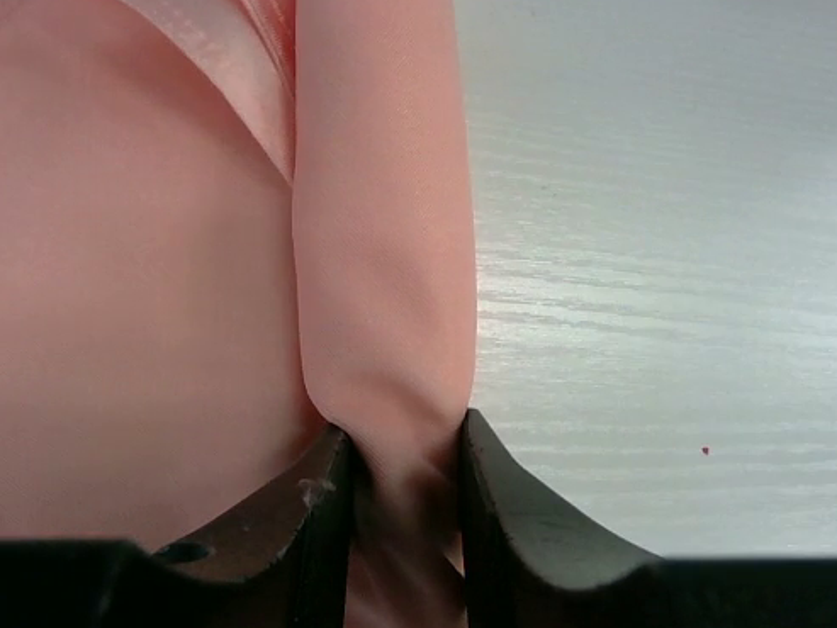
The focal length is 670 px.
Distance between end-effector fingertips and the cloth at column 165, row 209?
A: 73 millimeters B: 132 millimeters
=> A
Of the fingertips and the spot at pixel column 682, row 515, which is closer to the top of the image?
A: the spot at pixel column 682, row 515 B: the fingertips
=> B
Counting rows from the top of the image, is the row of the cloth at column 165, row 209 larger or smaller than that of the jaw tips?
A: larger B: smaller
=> B
